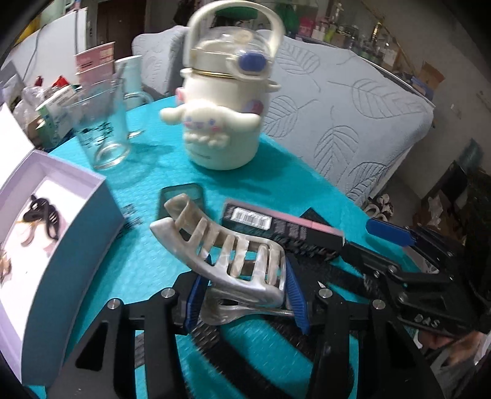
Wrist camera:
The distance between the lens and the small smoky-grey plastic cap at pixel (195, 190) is 165 millimeters.
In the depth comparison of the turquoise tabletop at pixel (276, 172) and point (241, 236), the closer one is point (241, 236).
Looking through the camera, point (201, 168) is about 227 millimeters away.
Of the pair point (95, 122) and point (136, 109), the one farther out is point (136, 109).
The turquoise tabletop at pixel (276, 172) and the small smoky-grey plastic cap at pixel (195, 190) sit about 120 millimeters from each other.
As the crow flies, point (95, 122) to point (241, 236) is 206 millimeters.
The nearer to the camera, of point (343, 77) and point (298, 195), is point (298, 195).
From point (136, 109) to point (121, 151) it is 167 millimeters.
